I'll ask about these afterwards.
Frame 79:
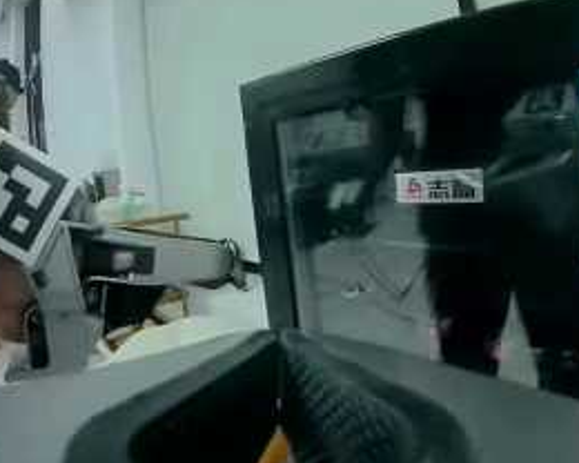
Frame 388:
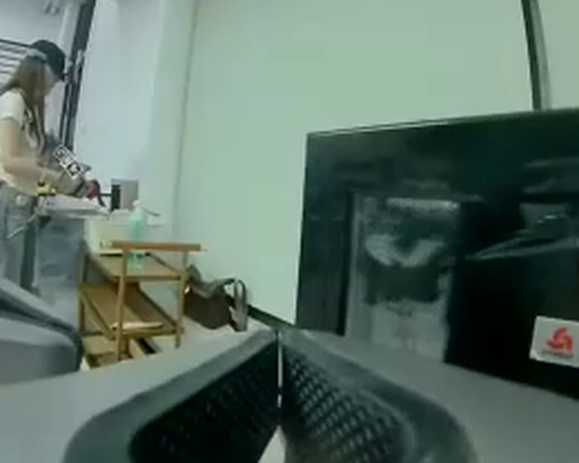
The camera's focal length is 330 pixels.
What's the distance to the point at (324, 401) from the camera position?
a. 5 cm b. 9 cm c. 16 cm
b.
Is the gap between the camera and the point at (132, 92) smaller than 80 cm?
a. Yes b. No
b.
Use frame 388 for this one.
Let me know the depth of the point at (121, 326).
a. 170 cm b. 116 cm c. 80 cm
b.
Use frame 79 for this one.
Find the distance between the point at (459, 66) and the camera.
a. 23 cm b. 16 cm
b.
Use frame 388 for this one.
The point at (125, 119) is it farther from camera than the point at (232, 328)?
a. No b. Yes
b.
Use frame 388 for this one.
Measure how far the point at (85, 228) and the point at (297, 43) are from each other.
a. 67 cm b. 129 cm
b.
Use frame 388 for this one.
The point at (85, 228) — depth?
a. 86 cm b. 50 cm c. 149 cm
c.
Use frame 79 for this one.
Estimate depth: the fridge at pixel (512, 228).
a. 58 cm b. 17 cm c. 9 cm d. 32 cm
b.
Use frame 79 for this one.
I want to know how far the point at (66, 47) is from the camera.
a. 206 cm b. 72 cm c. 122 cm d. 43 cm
a.
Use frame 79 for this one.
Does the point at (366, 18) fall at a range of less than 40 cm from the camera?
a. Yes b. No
b.
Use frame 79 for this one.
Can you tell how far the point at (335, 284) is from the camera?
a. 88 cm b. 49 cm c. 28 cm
c.
